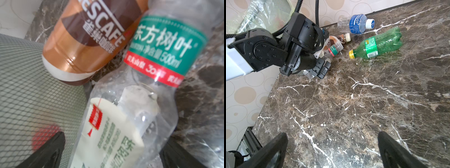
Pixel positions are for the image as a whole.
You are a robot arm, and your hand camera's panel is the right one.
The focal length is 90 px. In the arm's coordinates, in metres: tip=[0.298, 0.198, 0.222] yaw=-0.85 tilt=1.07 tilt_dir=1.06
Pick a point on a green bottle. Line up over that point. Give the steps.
Green bottle: at (379, 42)
Spot straight below the gripper: (371, 137)
Error right in the image ≈ 0.082 m
Error up in the image ≈ 0.236 m
Image right, in the arm's axes = (cos(yaw), sin(yaw)) = (cos(-0.85), sin(-0.85)) = (0.660, -0.751)
Image up, in the arm's axes = (-sin(yaw), cos(yaw)) = (0.751, 0.660)
Move = error right · image right + error up · image up = 0.082 · (0.660, -0.751) + 0.236 · (0.751, 0.660) = (0.231, 0.094) m
Target = tip + move = (0.298, 0.198) + (0.231, 0.094) = (0.529, 0.292) m
Length of the move = √(0.231² + 0.094²) = 0.249 m
Lined up already (within 0.02 m)? 0.249 ≥ 0.02, so no
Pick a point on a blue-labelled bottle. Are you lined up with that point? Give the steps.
Blue-labelled bottle: at (356, 24)
Spot straight below the gripper: (371, 137)
Error right in the image ≈ 0.030 m (measured parallel to the ground, though from here the point appears left of the landing spot)
Error up in the image ≈ 0.364 m
Image right, in the arm's axes = (cos(yaw), sin(yaw)) = (cos(-0.85), sin(-0.85)) = (0.660, -0.751)
Image up, in the arm's axes = (-sin(yaw), cos(yaw)) = (0.751, 0.660)
Move = error right · image right + error up · image up = 0.030 · (0.660, -0.751) + 0.364 · (0.751, 0.660) = (0.293, 0.218) m
Target = tip + move = (0.298, 0.198) + (0.293, 0.218) = (0.591, 0.416) m
Length of the move = √(0.293² + 0.218²) = 0.365 m
Lined up (within 0.02 m)? 0.365 ≥ 0.02, so no
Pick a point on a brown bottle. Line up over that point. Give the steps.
Brown bottle: at (341, 38)
Spot straight below the gripper: (371, 137)
Error right in the image ≈ -0.045 m
Error up in the image ≈ 0.358 m
Image right, in the arm's axes = (cos(yaw), sin(yaw)) = (cos(-0.85), sin(-0.85)) = (0.660, -0.751)
Image up, in the arm's axes = (-sin(yaw), cos(yaw)) = (0.751, 0.660)
Move = error right · image right + error up · image up = -0.045 · (0.660, -0.751) + 0.358 · (0.751, 0.660) = (0.239, 0.270) m
Target = tip + move = (0.298, 0.198) + (0.239, 0.270) = (0.537, 0.468) m
Length of the move = √(0.239² + 0.270²) = 0.361 m
Lined up already (within 0.02 m)? 0.361 ≥ 0.02, so no
